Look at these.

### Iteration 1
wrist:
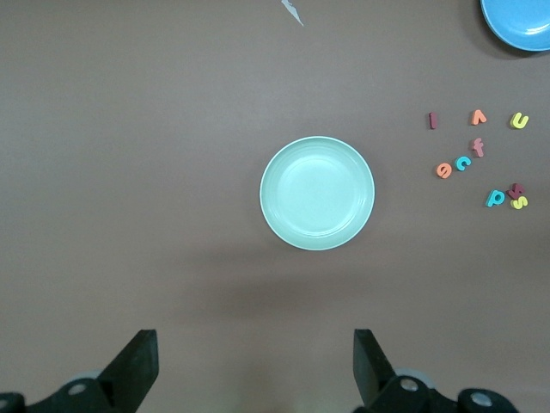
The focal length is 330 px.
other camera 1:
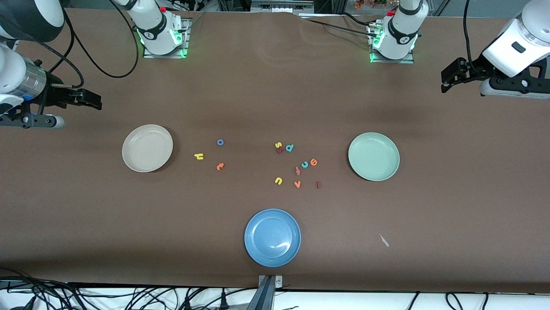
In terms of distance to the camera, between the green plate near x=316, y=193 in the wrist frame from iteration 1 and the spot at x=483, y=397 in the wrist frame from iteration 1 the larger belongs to the green plate near x=316, y=193 in the wrist frame from iteration 1.

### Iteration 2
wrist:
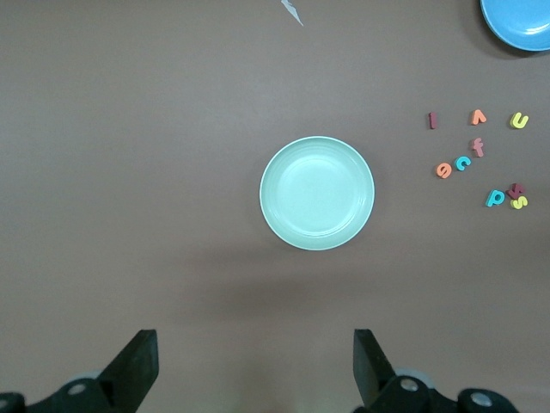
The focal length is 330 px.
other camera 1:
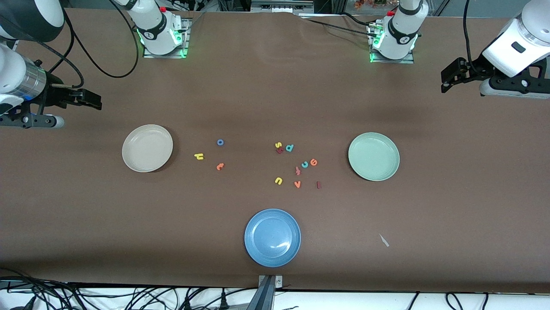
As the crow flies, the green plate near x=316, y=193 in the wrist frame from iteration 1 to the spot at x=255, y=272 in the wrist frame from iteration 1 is 0.184 meters.
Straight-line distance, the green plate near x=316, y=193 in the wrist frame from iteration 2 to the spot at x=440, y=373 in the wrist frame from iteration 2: 0.433 meters.
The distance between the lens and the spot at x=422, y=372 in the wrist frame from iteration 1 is 0.646 meters.
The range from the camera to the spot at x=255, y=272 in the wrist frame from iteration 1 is 0.618 meters.
